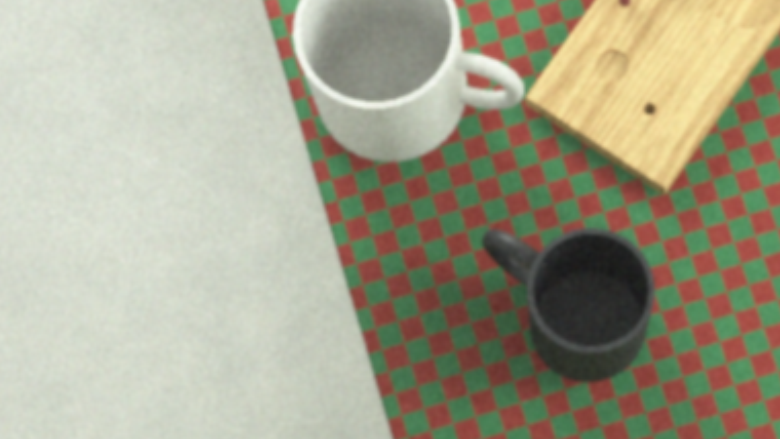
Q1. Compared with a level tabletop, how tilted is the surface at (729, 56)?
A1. 0°

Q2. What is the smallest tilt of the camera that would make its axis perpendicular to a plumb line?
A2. 74°

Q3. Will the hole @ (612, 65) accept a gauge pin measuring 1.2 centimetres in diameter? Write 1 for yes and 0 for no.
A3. 1

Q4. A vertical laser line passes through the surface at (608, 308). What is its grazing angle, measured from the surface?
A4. 90°

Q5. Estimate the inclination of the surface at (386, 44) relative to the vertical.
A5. 90°

